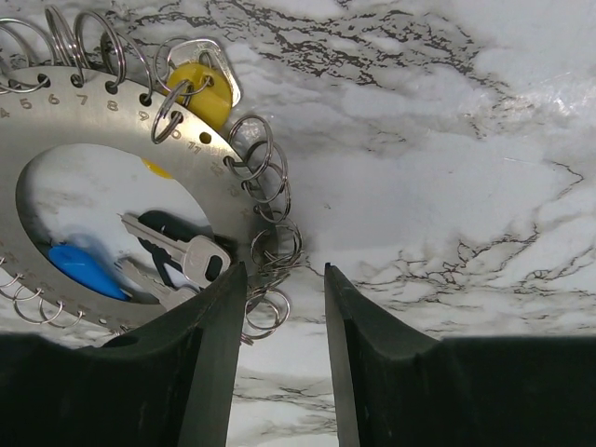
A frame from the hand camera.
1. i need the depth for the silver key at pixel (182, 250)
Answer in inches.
6.2 inches
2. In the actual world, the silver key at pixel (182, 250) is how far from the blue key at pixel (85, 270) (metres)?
0.054 metres
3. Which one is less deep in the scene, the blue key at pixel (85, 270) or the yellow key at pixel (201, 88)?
the yellow key
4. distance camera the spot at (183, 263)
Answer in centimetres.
16.0 centimetres
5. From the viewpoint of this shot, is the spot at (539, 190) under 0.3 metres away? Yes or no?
yes
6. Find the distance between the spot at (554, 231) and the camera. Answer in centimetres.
14.5 centimetres
